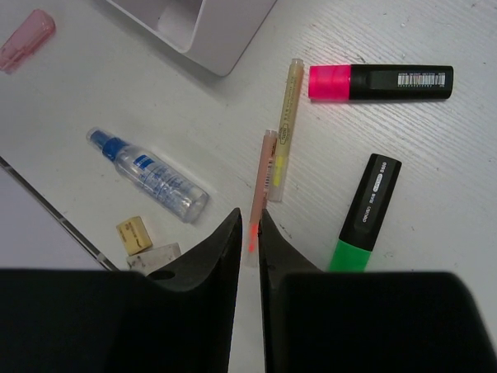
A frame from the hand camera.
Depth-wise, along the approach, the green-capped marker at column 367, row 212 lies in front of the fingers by 5.6 cm.
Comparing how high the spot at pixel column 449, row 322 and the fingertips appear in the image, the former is lower.
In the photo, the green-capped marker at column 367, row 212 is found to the right of the gripper.
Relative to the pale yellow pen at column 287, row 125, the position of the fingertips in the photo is lower.
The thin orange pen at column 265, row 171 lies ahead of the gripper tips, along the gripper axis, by 9.8 cm.
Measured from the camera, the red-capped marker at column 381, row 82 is 24.0 cm away.
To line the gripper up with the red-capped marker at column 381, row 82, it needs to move 9.3 cm right.
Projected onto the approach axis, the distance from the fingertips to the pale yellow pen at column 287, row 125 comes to 12.3 cm.
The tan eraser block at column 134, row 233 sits 20.1 cm from the gripper's fingertips.
